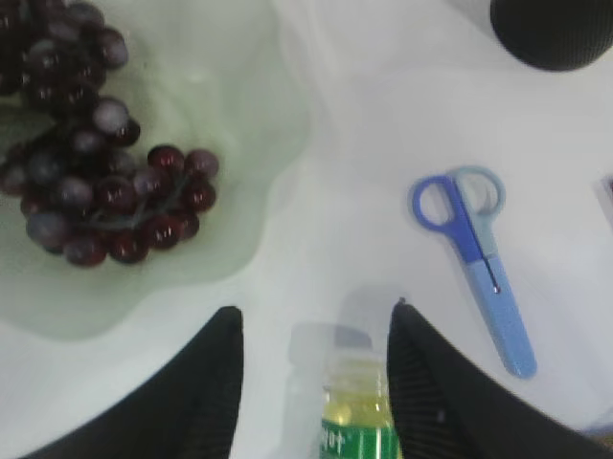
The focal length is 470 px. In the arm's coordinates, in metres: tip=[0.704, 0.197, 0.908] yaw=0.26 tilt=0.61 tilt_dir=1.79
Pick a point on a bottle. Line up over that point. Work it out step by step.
Bottle: pixel (358, 430)
Where the gripper would land: (304, 333)
Error right in the image ≈ 0.023 m
Error up in the image ≈ -0.039 m
Image right, in the arm's axes = (cos(yaw), sin(yaw)) = (cos(0.26), sin(0.26)) = (0.966, 0.257)
Image up, in the arm's axes = (-sin(yaw), cos(yaw)) = (-0.257, 0.966)
Move = error right × image right + error up × image up = 0.023 × (0.966, 0.257) + (-0.039) × (-0.257, 0.966) = (0.032, -0.032) m
Target = tip + move = (0.704, 0.197) + (0.032, -0.032) = (0.736, 0.165) m
Length of the move = √(0.032² + (-0.032)²) = 0.045 m
Already lined up (within 0.02 m)? 0.045 ≥ 0.02, so no
